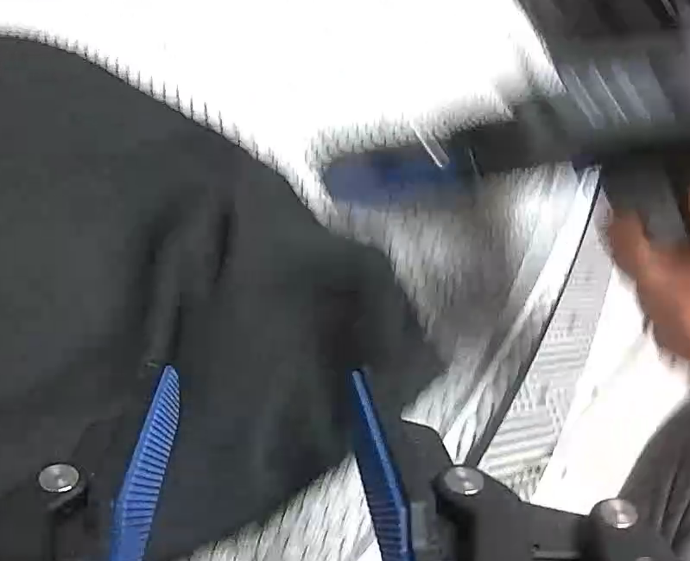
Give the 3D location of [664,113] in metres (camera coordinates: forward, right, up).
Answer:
(0.129, 0.093, 0.045)

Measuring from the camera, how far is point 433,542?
0.234ft

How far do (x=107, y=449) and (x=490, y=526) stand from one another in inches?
2.45

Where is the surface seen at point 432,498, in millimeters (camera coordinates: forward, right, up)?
(80, 15, -34)

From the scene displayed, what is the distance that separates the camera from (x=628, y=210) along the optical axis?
0.522ft

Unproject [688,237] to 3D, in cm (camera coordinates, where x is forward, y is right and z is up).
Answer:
(15.0, 11.4, 1.2)

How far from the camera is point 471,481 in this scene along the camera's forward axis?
81 mm

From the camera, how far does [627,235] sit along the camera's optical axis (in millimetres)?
163

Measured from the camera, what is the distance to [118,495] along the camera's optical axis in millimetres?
72

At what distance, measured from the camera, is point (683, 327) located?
0.499 feet

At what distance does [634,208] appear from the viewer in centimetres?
15.7

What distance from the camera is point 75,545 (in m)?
0.06

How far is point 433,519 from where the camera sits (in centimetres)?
7.6
